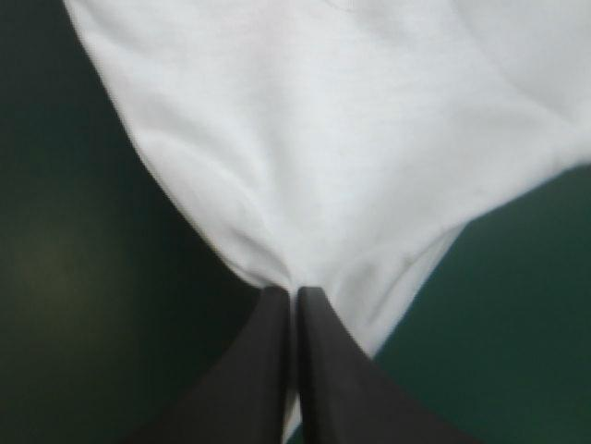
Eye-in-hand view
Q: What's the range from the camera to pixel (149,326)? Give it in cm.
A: 17.1 centimetres
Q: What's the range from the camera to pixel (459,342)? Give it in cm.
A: 18.6 centimetres
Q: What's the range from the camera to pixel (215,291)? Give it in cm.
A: 17.1 centimetres
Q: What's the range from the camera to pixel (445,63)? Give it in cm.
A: 16.6 centimetres
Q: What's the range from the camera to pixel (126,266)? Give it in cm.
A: 16.7 centimetres
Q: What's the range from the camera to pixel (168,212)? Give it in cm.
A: 16.5 centimetres
